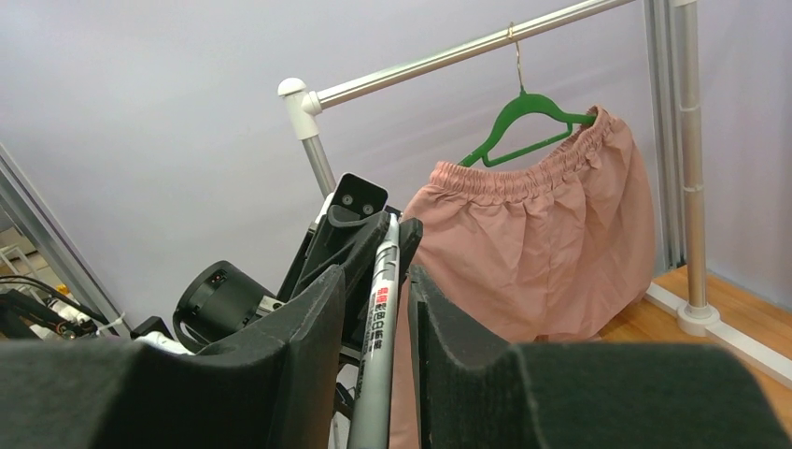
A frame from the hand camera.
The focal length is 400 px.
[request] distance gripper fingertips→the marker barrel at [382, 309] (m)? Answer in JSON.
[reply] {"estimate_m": 0.017}
